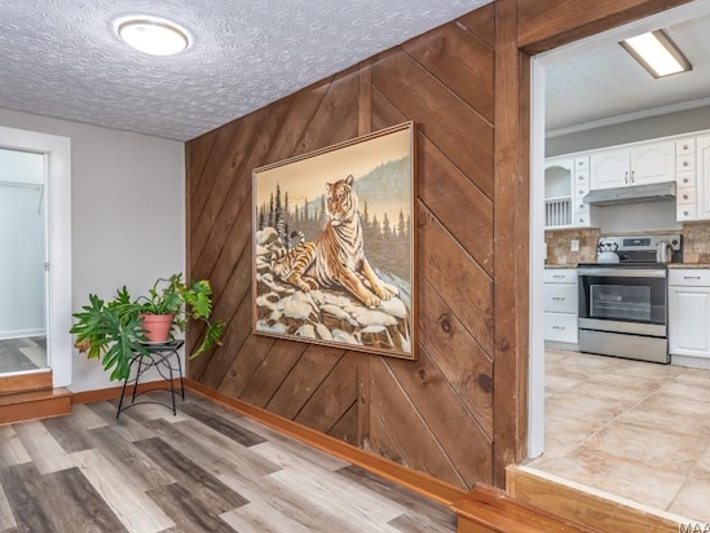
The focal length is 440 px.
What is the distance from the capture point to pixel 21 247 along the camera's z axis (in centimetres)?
612

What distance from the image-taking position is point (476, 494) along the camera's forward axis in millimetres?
1990

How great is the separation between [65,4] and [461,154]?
6.56 ft

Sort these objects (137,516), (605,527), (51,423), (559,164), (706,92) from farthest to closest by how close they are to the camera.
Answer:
(559,164)
(706,92)
(51,423)
(137,516)
(605,527)

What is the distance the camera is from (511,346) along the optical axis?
6.41 feet

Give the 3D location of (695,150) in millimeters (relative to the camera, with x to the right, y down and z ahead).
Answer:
(3173, -1080, 4175)

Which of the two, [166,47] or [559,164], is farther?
[559,164]

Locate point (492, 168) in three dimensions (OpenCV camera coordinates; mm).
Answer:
(630, -449, 2042)

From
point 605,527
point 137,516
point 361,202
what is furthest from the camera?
point 361,202

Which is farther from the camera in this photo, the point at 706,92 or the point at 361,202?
the point at 706,92

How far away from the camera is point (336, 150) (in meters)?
2.78

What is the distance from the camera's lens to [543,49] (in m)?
1.98

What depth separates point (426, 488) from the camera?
228 centimetres

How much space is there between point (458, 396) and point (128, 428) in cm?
246

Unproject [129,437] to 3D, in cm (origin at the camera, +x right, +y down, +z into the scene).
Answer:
(-156, 119, 302)

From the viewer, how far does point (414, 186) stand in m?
2.35

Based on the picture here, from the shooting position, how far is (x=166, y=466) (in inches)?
102

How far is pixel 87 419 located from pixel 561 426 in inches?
133

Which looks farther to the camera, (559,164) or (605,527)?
(559,164)

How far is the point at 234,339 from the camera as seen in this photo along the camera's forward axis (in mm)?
3715

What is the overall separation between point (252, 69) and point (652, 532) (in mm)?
3016

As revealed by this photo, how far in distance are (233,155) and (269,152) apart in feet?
1.81

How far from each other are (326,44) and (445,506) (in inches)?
98.7
